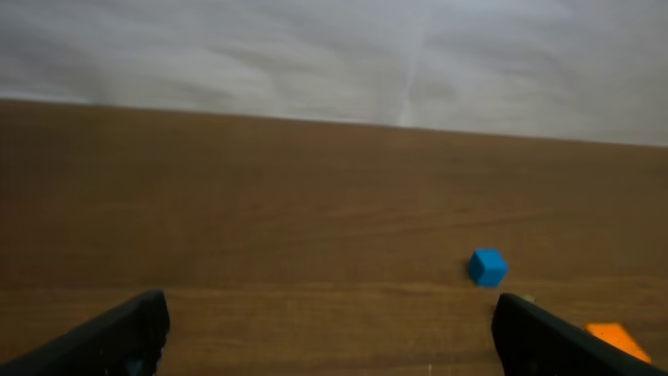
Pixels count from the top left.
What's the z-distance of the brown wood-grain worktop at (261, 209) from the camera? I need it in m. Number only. 0.406
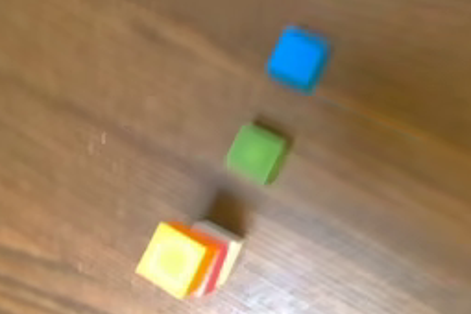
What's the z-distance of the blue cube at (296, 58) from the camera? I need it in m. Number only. 0.354
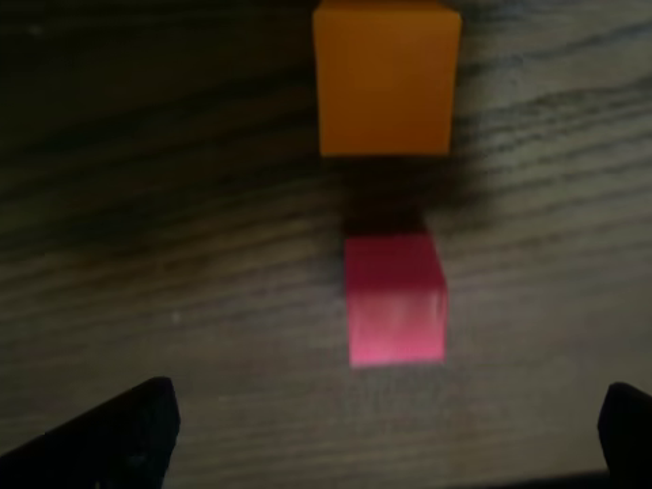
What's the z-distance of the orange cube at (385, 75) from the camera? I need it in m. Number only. 0.080
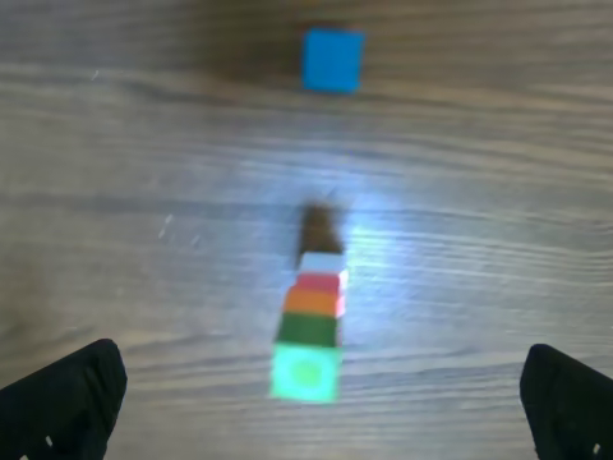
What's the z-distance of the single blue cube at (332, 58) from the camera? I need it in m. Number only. 0.200
